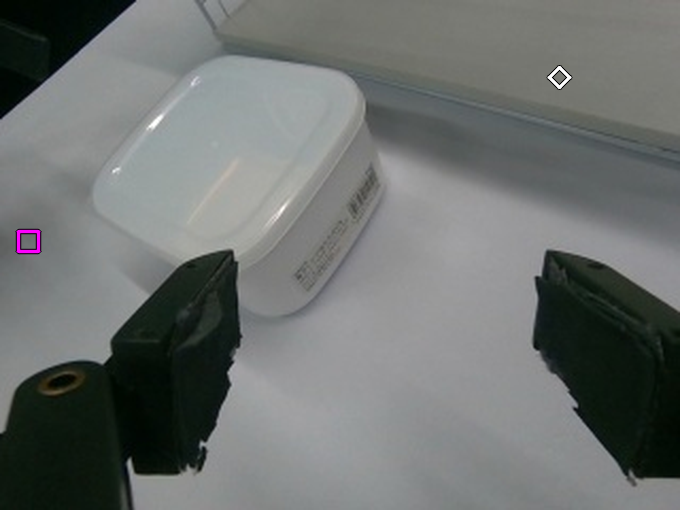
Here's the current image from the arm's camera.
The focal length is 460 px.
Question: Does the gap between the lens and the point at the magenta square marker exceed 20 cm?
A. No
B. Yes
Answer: B

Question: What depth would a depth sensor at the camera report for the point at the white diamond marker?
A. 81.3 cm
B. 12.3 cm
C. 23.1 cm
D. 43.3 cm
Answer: C

